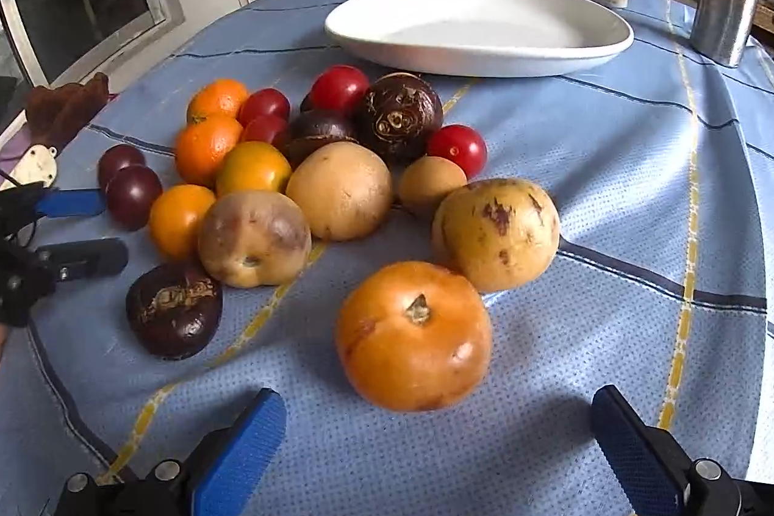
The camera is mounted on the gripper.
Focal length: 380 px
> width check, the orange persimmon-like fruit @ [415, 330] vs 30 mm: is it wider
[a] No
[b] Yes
b
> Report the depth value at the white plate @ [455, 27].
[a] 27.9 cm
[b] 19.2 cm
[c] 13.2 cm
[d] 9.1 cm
a
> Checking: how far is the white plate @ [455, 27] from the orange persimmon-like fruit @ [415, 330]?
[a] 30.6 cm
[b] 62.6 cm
a
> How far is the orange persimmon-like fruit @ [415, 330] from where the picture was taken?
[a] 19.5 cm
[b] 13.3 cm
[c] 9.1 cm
c
